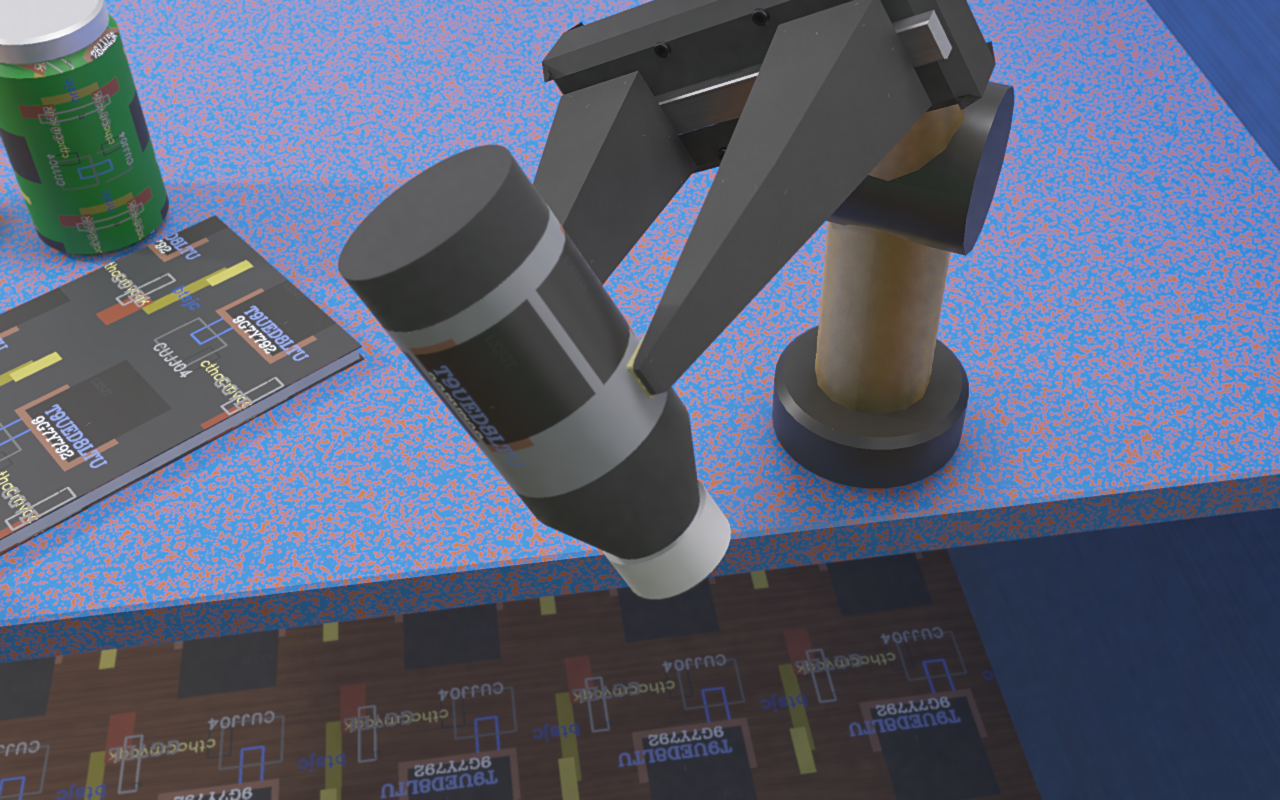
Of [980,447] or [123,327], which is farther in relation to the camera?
[123,327]

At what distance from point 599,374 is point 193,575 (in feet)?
1.387

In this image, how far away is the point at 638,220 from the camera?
1.372 ft

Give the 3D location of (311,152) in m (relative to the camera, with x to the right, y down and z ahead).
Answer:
(-0.208, -0.156, 0.935)

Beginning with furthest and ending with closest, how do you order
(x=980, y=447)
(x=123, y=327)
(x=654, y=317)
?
(x=123, y=327) > (x=980, y=447) > (x=654, y=317)

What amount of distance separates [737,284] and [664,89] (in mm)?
111

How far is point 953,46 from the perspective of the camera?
0.393m

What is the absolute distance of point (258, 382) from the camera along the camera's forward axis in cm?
76.7

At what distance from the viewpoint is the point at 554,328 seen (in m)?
0.316

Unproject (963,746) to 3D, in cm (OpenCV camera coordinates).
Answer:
(33.1, 35.4, 151.2)

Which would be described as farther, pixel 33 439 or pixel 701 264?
pixel 33 439

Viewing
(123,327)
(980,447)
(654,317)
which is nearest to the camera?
(654,317)

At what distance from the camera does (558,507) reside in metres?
0.340

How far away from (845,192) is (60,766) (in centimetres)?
138.0

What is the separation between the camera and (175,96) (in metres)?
0.985

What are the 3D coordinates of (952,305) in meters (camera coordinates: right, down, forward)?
(0.173, -0.052, 0.816)

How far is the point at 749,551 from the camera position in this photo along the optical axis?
70.8 centimetres

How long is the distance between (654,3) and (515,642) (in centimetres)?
124.7

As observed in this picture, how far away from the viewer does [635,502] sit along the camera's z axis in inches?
13.32

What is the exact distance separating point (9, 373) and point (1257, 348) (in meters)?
0.659

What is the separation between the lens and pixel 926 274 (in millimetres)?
652

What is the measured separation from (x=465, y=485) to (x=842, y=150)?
1.294 feet
